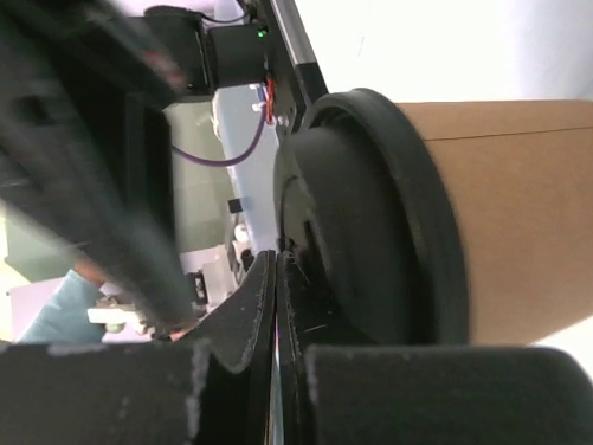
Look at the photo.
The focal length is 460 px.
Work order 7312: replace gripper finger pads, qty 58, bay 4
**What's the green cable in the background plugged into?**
Can't tell, and the cable is purple, not green.

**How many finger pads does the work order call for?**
58 pads

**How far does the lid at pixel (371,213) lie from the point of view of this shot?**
104 mm.

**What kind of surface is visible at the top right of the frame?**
A plain white surface

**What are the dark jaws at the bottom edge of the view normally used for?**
Gripping and holding objects

